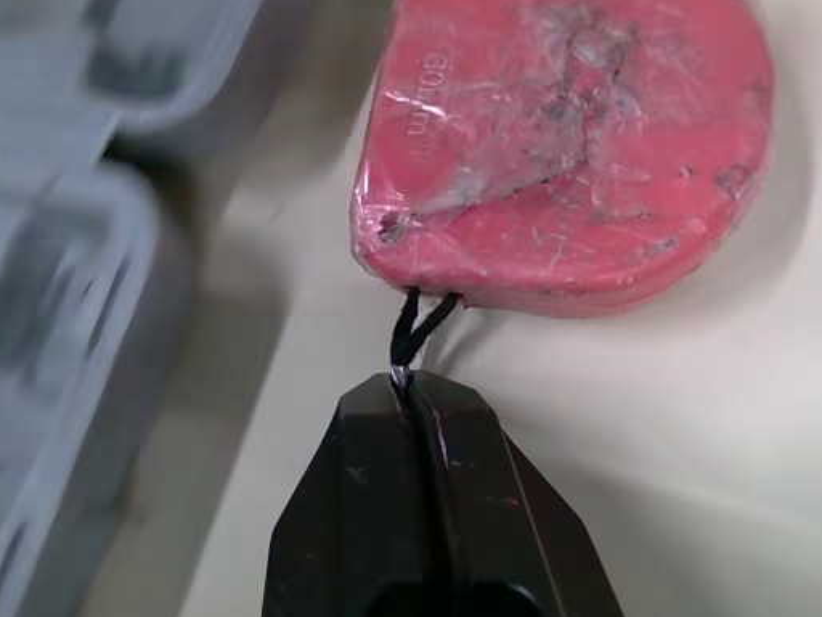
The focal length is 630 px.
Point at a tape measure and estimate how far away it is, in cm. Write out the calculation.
Pixel: (570, 150)
Opposite edges: (370, 106), (767, 155)
Apparent size = sqrt((767 - 370)^2 + (155 - 106)^2) = 400 px
Real size: about 5.5 cm
Depth = focal length * real size / apparent size = 630 * 5.5 / 400 = 8.7 cm
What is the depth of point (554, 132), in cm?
8.8
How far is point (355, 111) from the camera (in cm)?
11.7
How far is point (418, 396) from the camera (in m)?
0.091
